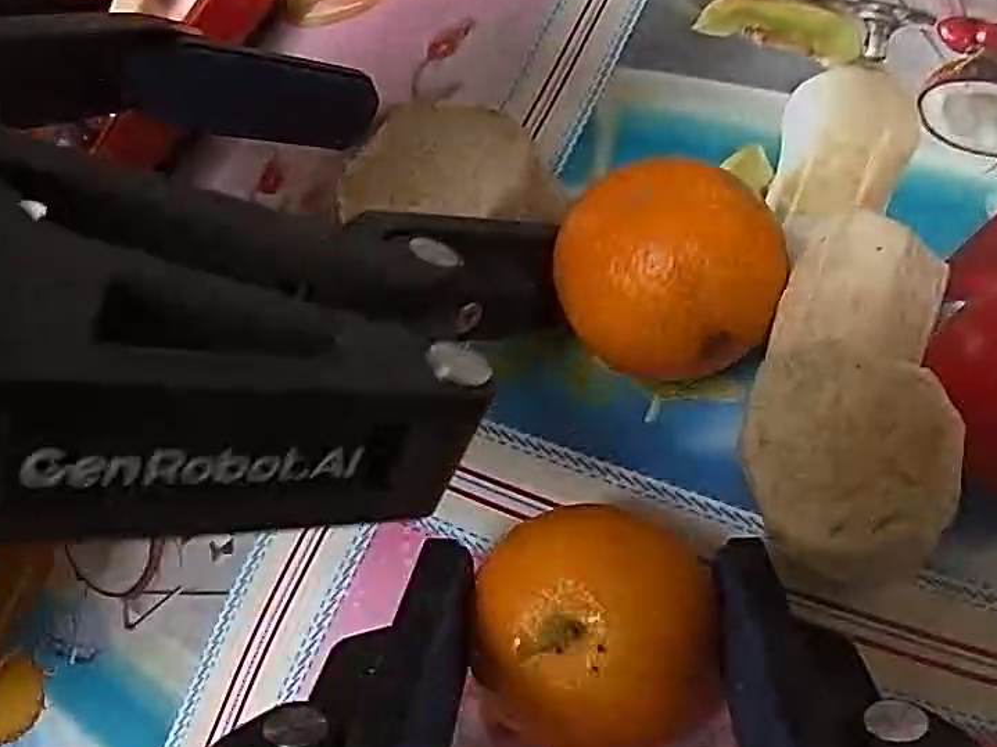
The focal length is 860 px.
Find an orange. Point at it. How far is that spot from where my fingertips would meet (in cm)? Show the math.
Where the fingertips would meet: pixel (593, 580), depth ≈ 12.9 cm
Orange: pixel (669, 264), depth ≈ 12.2 cm
Ahead = object depth − fingertip depth = 12.2 − 12.9 = -0.7 cm
Right of the fingertips ≈ 1.1 cm
Down from the fingertips ≈ -4.8 cm
Straight-line distance = √(ahead² + right² + down²) = √((-0.7)² + 1.1² + (-4.8)²) = 5.0 cm
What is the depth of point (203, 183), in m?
0.197
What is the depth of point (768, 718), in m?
0.083
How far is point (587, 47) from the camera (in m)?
0.184
